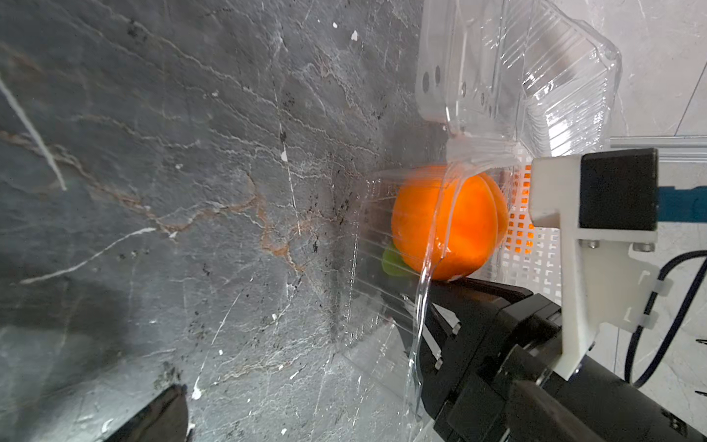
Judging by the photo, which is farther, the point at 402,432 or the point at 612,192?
the point at 402,432

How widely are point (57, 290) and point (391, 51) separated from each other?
0.195m

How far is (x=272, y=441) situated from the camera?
15.7 centimetres

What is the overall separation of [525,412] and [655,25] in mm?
584

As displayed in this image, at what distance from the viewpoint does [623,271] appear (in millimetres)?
139

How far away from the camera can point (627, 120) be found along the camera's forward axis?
61.8cm

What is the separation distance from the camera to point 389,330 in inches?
9.63

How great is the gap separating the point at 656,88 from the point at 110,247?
0.741 m

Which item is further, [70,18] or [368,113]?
[368,113]

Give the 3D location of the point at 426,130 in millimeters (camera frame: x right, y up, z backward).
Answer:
(57, 66, -258)

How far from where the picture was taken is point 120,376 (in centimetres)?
10.1

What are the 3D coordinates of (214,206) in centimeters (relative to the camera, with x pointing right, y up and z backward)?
(-5.1, 0.5, -12.1)

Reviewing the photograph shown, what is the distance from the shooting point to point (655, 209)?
0.129 meters

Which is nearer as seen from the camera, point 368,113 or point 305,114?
point 305,114

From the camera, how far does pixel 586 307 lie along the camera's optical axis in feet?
0.472

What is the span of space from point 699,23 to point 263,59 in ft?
1.937

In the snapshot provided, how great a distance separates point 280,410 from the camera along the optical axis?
159 mm

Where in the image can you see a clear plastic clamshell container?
(371, 330)
